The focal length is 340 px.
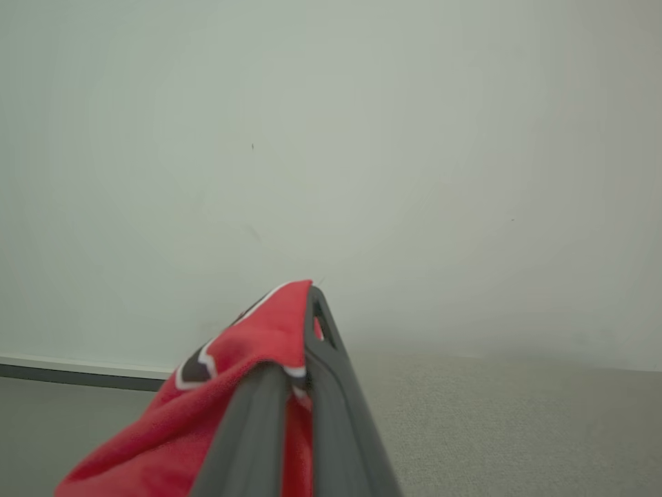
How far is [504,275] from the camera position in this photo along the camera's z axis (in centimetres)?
66.3

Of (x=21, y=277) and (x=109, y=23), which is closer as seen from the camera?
(x=109, y=23)

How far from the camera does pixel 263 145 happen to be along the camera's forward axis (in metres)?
0.60

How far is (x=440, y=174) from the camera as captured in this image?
650 millimetres

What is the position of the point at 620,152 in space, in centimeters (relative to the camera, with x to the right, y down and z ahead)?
(53.7, -17.9, 65.7)

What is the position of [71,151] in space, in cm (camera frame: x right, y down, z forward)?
(-45.9, -17.3, 56.9)

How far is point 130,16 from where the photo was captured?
52.3 centimetres

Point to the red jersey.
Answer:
(251,359)

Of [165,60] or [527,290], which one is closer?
[165,60]

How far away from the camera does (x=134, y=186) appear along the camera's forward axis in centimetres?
60.0

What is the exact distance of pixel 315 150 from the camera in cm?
61.6

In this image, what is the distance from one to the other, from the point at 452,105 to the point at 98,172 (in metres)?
0.64

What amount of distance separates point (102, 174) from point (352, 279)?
1.618 ft

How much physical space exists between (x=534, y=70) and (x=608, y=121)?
17.5 centimetres

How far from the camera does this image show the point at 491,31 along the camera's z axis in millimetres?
584

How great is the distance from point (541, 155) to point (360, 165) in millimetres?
333

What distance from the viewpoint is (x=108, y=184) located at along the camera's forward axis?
1.949ft

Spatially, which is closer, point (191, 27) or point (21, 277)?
point (191, 27)
